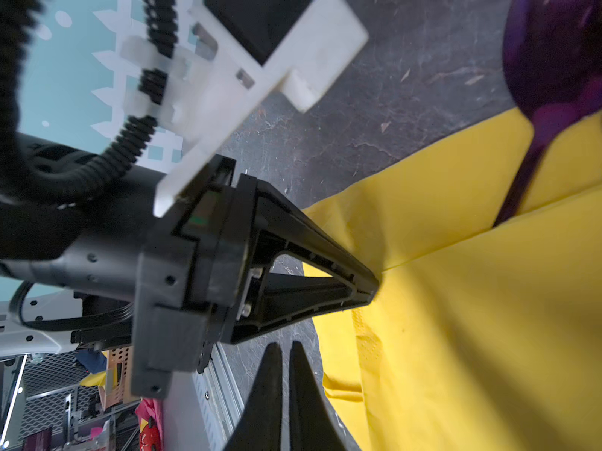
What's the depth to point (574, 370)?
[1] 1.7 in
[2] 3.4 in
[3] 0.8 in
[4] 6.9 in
[2] 3.4 in
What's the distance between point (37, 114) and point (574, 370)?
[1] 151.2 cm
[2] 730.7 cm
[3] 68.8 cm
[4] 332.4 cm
[3] 68.8 cm
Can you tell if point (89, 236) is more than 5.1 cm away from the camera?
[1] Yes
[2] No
[1] Yes
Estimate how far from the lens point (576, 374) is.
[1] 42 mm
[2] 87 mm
[2] 87 mm
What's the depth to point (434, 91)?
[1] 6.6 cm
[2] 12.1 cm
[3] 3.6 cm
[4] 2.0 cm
[2] 12.1 cm
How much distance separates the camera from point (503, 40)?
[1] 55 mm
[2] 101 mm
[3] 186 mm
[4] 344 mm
[2] 101 mm
